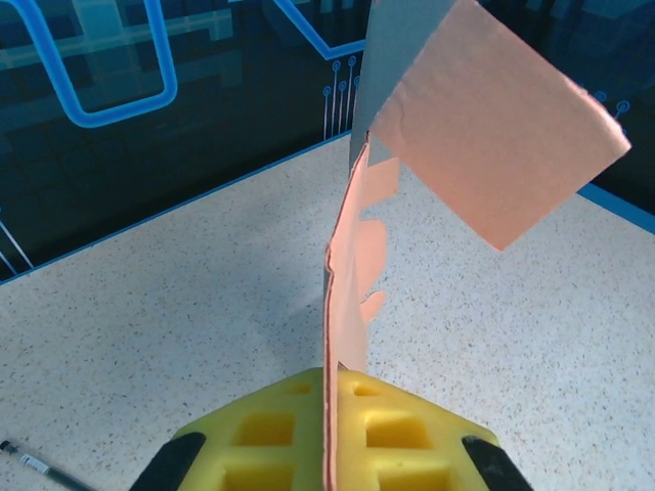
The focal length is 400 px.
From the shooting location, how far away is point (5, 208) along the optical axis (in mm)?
448

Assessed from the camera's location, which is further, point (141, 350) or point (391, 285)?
point (391, 285)

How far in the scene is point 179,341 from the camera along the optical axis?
0.437m

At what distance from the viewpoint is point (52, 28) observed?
38.8 centimetres

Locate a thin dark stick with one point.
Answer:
(61,478)

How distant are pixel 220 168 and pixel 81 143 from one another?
20.3 cm

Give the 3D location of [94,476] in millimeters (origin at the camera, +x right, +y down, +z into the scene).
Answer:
(-202, 201, 343)

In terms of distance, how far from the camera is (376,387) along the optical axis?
80 mm

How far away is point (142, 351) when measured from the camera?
42.6 cm

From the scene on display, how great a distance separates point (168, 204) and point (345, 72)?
37.2 centimetres

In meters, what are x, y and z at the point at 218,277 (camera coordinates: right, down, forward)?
(-0.137, 0.041, 0.501)

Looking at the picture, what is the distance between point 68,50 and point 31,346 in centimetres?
31.3

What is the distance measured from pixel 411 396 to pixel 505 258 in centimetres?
53.1

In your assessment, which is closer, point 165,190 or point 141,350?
point 141,350

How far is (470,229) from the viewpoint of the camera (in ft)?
1.942

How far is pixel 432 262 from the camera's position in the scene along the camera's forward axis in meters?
0.542

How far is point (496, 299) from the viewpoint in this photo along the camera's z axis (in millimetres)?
504

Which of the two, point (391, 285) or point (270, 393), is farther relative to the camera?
point (391, 285)
